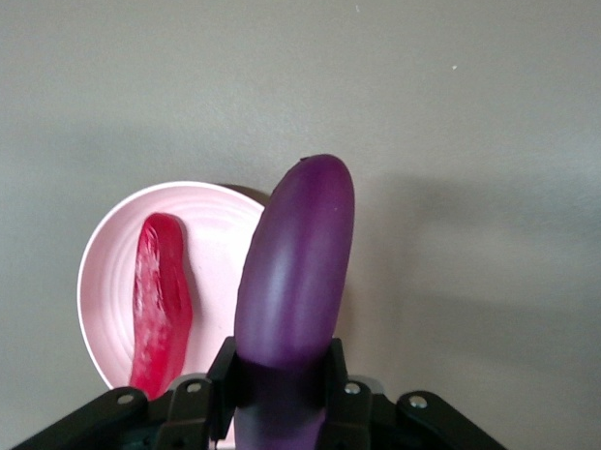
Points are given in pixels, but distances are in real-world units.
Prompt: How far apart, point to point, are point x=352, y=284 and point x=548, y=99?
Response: roughly 6.5 inches

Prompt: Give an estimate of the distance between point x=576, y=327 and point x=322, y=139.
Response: roughly 7.9 inches

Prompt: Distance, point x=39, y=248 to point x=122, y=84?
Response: roughly 6.3 inches

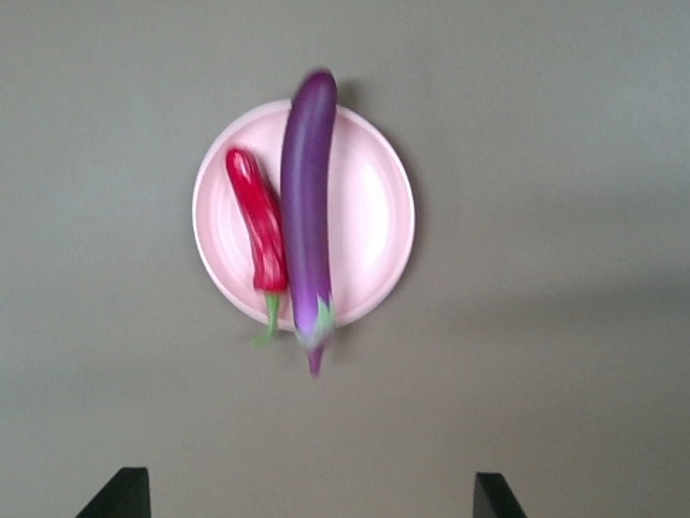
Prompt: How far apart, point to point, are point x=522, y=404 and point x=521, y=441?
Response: roughly 1.5 inches

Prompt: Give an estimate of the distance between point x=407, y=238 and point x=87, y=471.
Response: roughly 16.5 inches

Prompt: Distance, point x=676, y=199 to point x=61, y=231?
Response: roughly 22.2 inches

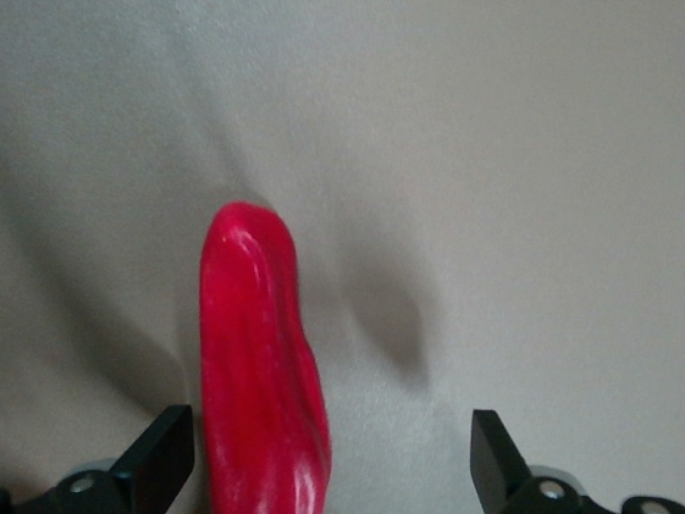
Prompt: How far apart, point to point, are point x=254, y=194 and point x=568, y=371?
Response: roughly 5.3 inches

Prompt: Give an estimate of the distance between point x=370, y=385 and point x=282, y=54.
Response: roughly 4.4 inches

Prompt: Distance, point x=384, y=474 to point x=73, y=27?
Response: roughly 6.8 inches

